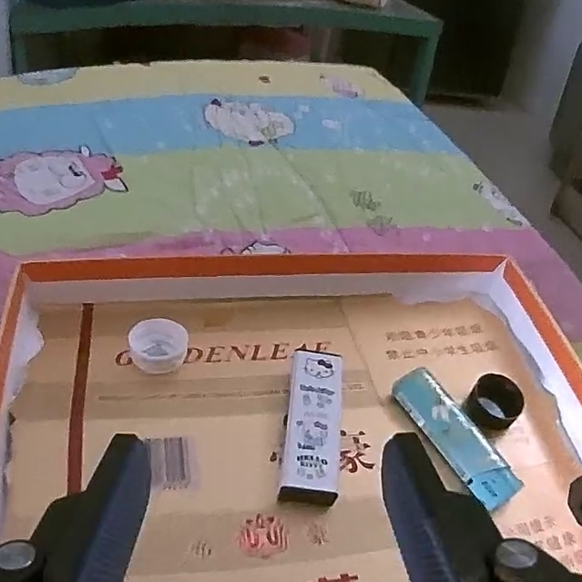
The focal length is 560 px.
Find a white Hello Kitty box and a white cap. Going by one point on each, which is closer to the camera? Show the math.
White Hello Kitty box: pixel (313, 428), depth: about 24.6 cm
White cap: pixel (156, 346), depth: about 28.0 cm
Comparison: 24.6 < 28.0
Closer: white Hello Kitty box
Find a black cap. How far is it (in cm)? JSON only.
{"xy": [495, 401], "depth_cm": 28.4}
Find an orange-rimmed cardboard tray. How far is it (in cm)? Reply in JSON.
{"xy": [4, 358], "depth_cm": 24.6}
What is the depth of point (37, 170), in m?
0.425
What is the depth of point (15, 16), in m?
0.789
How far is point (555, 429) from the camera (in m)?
0.277
